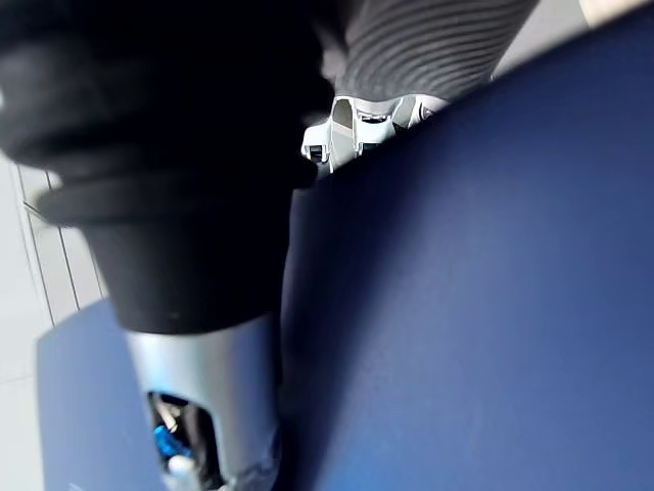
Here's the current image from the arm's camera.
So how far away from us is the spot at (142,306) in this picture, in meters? Estimated at 0.075 meters.
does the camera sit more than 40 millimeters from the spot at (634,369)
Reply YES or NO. YES
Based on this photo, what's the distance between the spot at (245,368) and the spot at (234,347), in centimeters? Estimated: 0.7 centimeters.
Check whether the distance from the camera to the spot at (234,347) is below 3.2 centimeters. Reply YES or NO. NO
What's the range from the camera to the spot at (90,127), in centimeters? That's 6.3 centimeters.
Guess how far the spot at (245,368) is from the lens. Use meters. About 0.081 meters.
